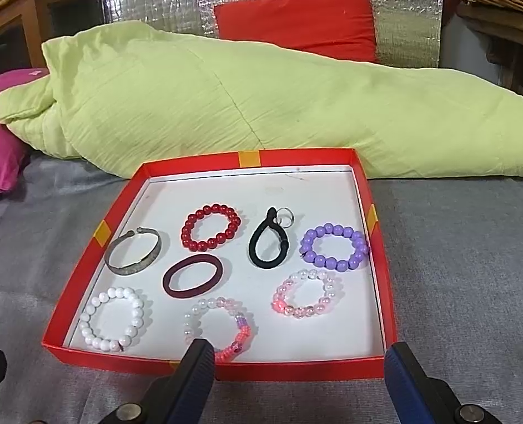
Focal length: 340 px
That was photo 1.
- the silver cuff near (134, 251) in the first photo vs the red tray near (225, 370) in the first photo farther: the silver cuff
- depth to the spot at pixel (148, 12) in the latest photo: 85.8 cm
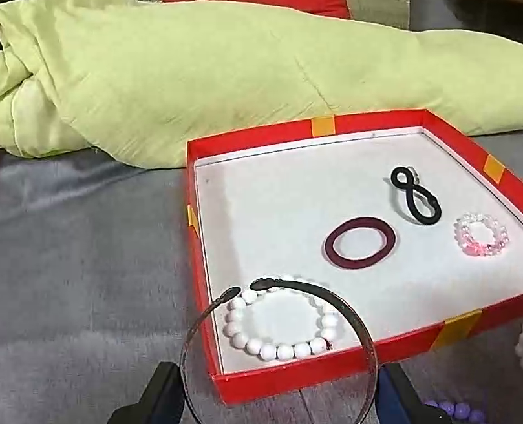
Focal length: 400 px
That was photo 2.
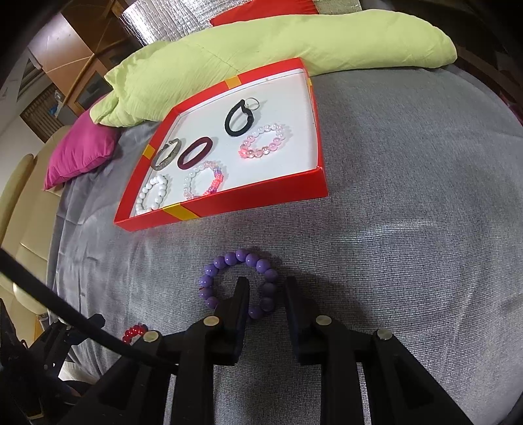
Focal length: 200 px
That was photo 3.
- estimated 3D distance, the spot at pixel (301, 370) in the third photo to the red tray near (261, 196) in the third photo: 12.2 cm
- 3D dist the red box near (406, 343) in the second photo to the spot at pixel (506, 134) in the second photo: 39.1 cm
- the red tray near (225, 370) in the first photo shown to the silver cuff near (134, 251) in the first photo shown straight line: 18.0 cm
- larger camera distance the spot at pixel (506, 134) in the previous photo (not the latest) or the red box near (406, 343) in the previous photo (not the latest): the spot at pixel (506, 134) in the previous photo (not the latest)
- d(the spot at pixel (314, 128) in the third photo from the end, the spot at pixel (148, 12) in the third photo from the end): 80.0 cm
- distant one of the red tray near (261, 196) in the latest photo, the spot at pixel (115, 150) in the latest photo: the spot at pixel (115, 150) in the latest photo
